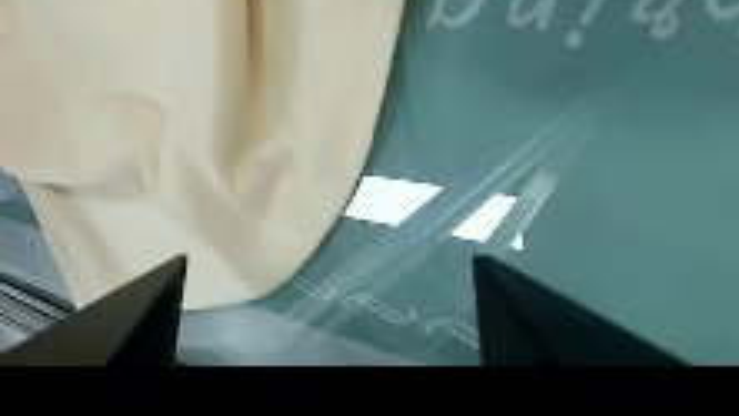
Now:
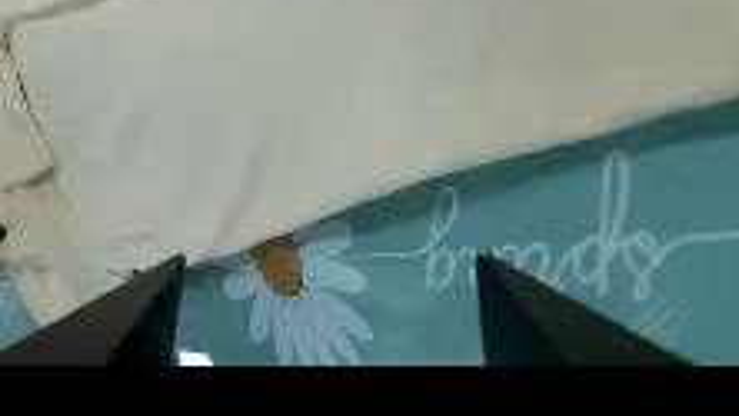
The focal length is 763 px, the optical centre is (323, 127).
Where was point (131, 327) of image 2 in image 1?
on the gripper
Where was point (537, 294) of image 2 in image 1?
on the gripper
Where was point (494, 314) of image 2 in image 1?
on the gripper
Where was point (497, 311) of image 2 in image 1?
on the gripper
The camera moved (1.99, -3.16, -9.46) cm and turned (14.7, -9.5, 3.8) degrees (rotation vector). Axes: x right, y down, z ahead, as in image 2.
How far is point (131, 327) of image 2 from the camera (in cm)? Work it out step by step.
In image 1: it moves with the camera, so can't triangulate
Depth ≈ 15.4 cm
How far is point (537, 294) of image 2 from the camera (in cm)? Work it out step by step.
In image 1: it moves with the camera, so can't triangulate
Depth ≈ 16.7 cm
